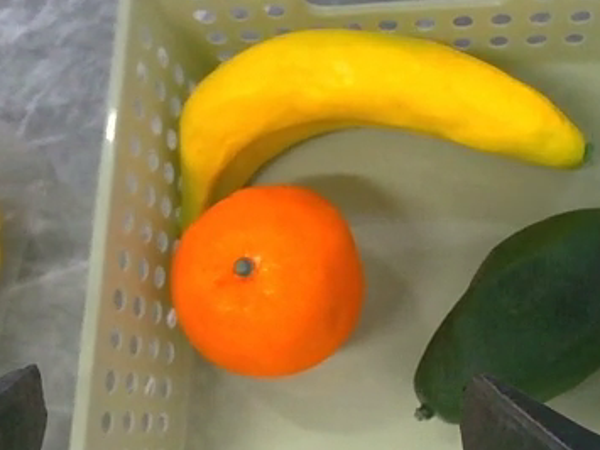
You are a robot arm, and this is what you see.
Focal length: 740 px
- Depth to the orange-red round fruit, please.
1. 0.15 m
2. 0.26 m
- 2. 0.26 m
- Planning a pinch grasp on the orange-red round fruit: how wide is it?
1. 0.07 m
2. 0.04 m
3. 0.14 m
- 1. 0.07 m
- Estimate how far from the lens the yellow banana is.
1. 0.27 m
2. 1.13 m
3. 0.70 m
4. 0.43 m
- 1. 0.27 m
